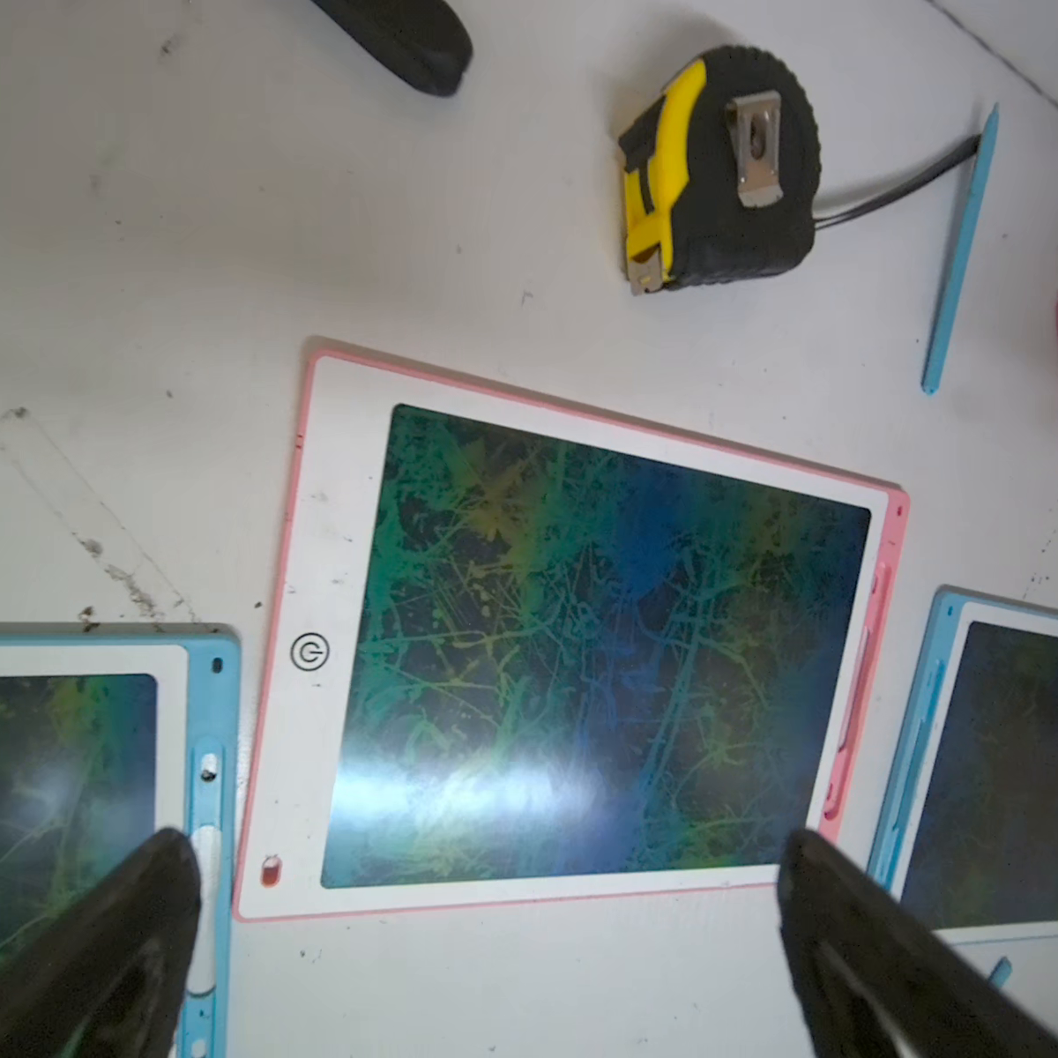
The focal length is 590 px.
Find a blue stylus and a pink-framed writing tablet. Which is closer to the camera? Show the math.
Blue stylus: pixel (987, 137), depth ≈ 28.1 cm
Pink-framed writing tablet: pixel (582, 600), depth ≈ 24.1 cm
Compare the depths: 24.1 < 28.1
Closer to the camera: pink-framed writing tablet
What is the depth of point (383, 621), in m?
0.215
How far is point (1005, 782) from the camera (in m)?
0.343
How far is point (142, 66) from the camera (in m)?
0.176
